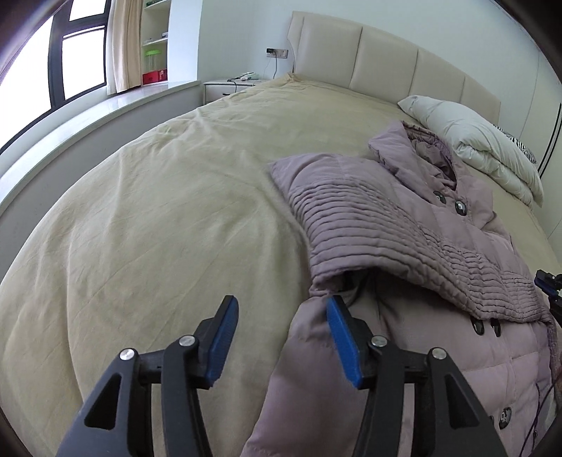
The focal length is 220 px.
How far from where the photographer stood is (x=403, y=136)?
0.32 meters

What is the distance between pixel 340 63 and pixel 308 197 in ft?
5.49

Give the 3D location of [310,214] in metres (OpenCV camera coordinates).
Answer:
(0.022, -0.023, 0.164)

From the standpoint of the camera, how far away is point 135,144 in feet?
1.03

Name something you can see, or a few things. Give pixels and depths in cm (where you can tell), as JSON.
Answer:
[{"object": "beige bed", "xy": [158, 211], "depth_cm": 20.0}, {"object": "nightstand", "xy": [228, 88], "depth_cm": 129.6}, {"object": "window ledge", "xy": [88, 123]}, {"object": "folded white duvet", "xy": [474, 141]}, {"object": "beige headboard", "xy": [386, 67]}, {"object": "mauve quilted coat", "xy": [439, 253]}]

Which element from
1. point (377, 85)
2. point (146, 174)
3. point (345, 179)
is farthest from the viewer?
point (377, 85)

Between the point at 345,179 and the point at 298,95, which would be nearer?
the point at 345,179

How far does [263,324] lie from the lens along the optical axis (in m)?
0.14

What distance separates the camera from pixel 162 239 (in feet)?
0.58

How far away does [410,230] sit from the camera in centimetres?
15.1

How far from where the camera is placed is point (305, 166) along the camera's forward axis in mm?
215

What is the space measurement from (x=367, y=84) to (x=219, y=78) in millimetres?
1231

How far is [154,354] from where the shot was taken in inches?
2.70

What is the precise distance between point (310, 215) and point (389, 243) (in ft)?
0.20

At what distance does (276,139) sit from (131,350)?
1.259ft

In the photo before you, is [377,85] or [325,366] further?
[377,85]

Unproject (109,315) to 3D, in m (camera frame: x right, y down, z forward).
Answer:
(-0.132, 0.054, 0.120)

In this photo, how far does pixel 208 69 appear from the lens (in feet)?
4.31
